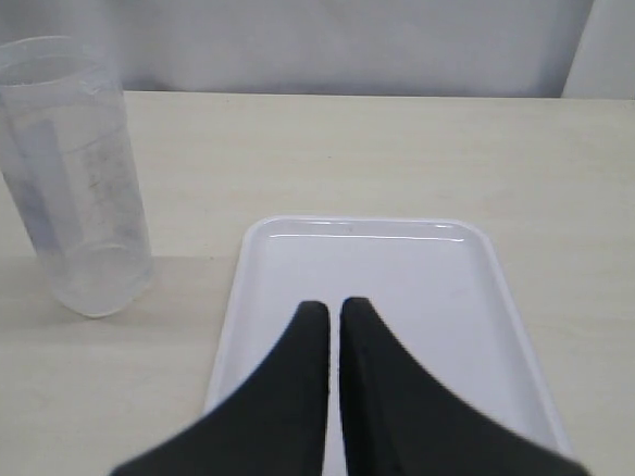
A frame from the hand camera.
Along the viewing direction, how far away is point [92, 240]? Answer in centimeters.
33.7 centimeters or so.
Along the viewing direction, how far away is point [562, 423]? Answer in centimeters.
31.8 centimeters or so.
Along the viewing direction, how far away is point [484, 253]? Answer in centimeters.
42.2 centimeters or so.
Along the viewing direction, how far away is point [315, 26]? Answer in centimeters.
64.7 centimeters or so.
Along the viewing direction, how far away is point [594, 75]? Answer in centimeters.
66.7 centimeters or so.
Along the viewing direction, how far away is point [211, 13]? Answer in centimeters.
63.3 centimeters or so.
